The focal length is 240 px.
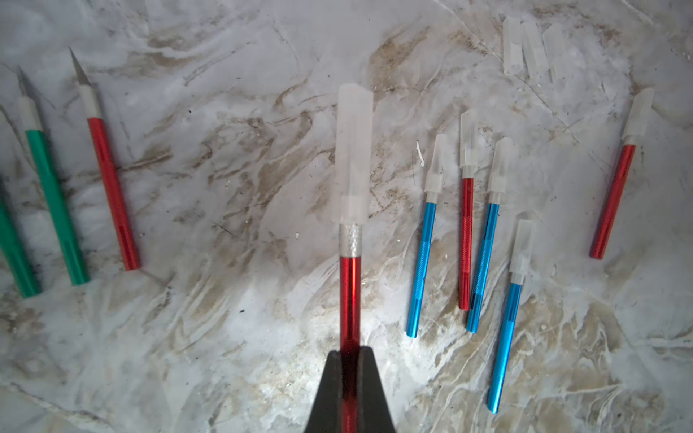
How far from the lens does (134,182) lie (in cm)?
16.3

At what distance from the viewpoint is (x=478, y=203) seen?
0.637ft

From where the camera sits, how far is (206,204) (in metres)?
0.169

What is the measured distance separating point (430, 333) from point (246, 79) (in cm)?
22.3

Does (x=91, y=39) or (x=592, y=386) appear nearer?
(x=91, y=39)

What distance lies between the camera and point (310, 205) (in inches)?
6.99

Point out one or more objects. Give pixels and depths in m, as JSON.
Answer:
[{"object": "red carving knife", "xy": [349, 296], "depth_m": 0.085}]

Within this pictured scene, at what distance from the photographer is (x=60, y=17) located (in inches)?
6.26

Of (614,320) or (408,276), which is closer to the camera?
(408,276)

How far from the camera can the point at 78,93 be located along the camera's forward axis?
0.522 ft

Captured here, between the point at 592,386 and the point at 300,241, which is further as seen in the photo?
the point at 592,386

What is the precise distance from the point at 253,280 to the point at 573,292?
0.259m

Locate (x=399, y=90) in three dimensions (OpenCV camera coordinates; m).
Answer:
(0.044, -0.097, 0.188)

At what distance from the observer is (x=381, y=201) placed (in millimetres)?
184

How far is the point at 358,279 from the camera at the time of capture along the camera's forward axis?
0.086 meters

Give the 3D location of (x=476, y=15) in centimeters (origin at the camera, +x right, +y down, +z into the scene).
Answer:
(10.9, -15.8, 19.7)

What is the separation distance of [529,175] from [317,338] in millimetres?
209

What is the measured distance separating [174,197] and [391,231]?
0.154 m
